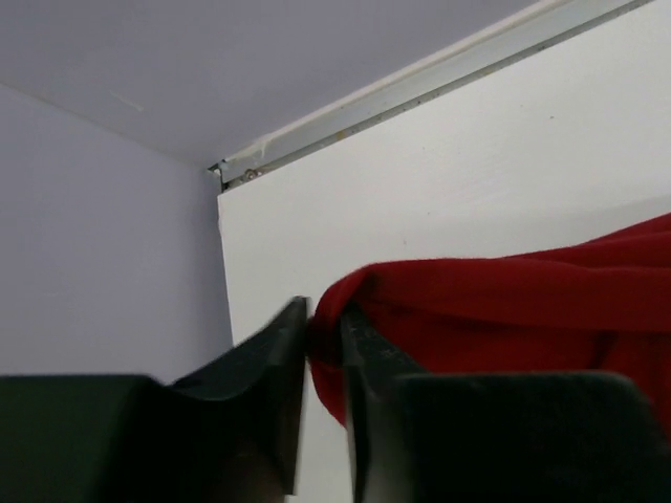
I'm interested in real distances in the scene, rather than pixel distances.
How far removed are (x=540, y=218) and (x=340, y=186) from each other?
0.16 meters

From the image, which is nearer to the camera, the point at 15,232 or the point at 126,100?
the point at 15,232

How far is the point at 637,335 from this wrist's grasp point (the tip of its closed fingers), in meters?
0.17

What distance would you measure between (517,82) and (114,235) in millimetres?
331

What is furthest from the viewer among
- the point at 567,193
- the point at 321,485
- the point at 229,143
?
the point at 229,143

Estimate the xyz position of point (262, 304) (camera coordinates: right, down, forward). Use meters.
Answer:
(-0.068, 0.042, 0.367)

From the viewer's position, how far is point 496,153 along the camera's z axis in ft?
0.95

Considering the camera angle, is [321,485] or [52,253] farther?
[321,485]

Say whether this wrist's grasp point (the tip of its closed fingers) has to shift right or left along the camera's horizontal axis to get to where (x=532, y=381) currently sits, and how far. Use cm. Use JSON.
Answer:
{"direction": "right", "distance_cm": 2.2}

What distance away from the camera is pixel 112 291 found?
1.046 feet

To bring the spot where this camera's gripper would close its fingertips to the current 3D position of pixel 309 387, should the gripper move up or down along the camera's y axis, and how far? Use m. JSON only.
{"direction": "down", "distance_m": 0.088}

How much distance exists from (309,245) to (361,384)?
28.3 cm

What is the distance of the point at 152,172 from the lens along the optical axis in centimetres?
38.4

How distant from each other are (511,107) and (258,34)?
18.6 cm

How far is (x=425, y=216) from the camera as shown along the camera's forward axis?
307 mm

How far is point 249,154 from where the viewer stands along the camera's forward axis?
42.4cm

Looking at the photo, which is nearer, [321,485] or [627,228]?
[627,228]

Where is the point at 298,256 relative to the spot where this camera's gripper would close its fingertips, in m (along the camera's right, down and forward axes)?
(-0.029, -0.017, 0.207)

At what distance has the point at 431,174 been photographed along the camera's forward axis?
1.016ft

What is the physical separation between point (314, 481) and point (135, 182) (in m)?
0.29

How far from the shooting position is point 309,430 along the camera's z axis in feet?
1.07

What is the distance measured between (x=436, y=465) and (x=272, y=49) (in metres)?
0.33

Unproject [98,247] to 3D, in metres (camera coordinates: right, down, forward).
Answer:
(-0.188, -0.008, 0.318)

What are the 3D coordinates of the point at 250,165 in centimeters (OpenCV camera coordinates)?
(-9.1, -9.5, 42.3)

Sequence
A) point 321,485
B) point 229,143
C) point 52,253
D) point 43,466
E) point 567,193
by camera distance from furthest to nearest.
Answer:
1. point 229,143
2. point 321,485
3. point 52,253
4. point 567,193
5. point 43,466

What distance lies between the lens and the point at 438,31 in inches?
12.39

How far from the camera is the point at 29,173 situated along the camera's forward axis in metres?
0.29
